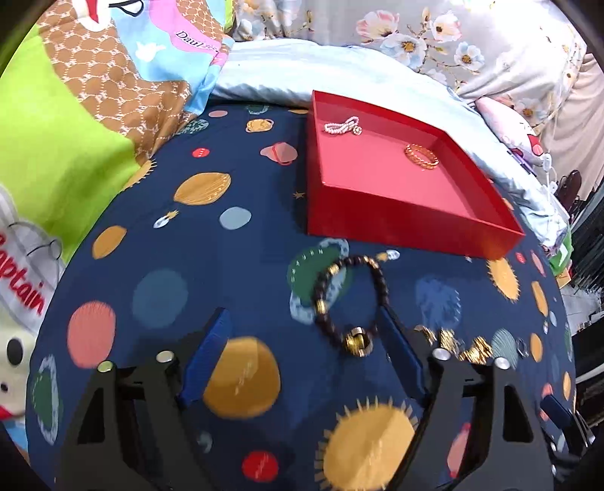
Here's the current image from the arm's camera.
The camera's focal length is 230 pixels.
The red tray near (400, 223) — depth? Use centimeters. About 16.3 cm.
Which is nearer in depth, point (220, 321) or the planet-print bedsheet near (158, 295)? Point (220, 321).
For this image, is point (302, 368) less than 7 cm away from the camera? No.
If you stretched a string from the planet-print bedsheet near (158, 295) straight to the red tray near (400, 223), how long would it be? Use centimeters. About 17.8 cm.
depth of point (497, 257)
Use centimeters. About 20.2 cm.
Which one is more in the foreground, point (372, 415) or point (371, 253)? Point (372, 415).
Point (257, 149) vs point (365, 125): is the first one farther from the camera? No.
